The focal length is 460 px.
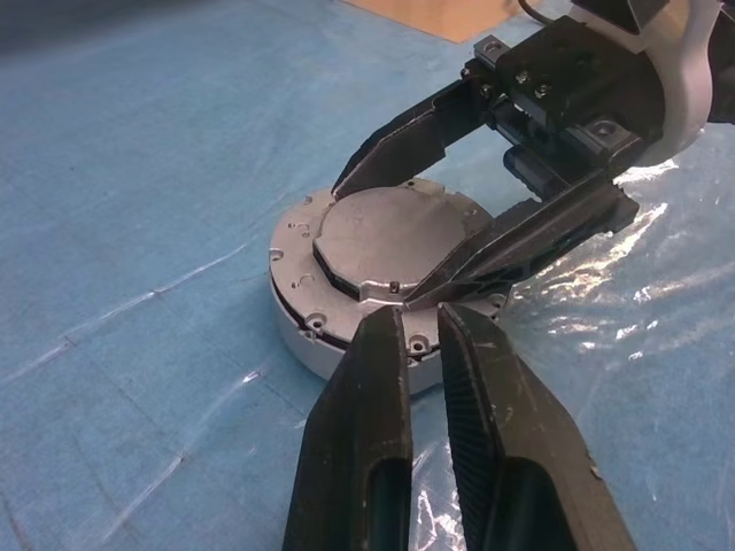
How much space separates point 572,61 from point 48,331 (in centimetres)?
21.4

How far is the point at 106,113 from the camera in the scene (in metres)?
0.280

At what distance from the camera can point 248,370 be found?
173mm

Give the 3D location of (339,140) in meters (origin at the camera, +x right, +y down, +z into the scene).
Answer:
(-0.018, -0.086, 0.283)

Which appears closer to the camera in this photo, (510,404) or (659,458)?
(510,404)

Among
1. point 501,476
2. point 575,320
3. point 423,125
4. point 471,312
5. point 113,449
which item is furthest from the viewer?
point 575,320

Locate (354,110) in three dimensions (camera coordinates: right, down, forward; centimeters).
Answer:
(-1.0, -11.5, 30.9)

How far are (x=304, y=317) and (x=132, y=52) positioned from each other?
30.7 centimetres

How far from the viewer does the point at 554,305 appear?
0.671 feet

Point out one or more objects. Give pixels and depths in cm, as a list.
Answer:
- motor housing [300,300]: 15.6 cm

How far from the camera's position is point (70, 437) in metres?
0.149

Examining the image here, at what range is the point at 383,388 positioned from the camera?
0.068m

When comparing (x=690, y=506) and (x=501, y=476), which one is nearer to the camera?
(x=501, y=476)

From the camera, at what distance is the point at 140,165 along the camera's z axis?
249 mm

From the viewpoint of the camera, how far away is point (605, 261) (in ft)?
0.751

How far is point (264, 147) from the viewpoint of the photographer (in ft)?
0.890

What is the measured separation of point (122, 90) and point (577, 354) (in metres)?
0.319

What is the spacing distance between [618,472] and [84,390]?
193 mm
